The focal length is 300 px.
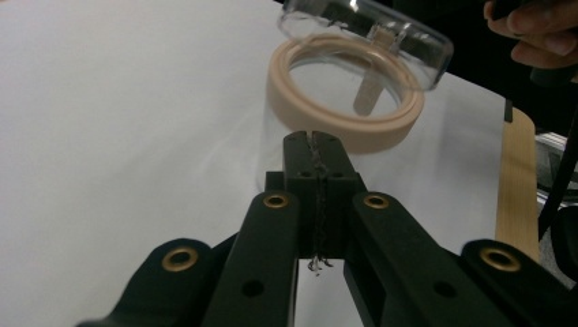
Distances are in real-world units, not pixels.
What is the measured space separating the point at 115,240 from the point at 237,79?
6.86 inches

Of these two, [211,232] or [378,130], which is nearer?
[378,130]

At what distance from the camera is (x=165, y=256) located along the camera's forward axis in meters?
0.061

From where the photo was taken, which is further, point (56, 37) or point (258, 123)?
point (56, 37)

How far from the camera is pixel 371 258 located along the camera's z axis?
0.065m

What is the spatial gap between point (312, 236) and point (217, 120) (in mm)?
179

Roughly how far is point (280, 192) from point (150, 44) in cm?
28.3

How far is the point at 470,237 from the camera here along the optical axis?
214mm

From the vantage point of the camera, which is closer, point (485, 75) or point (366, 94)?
point (366, 94)

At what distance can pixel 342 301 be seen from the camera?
17.0 cm

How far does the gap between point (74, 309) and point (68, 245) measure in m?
0.037

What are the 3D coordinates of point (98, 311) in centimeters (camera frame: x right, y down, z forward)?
(-9.7, 7.5, 14.9)

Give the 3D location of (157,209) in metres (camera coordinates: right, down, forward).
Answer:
(-0.084, 0.029, 0.188)

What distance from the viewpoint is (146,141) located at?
0.723ft

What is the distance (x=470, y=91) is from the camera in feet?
1.073

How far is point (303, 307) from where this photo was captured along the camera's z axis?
0.165m

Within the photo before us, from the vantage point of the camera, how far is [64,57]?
263mm

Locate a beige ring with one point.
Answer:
(345,126)

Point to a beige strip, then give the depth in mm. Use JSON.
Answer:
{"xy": [371, 96], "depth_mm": 168}
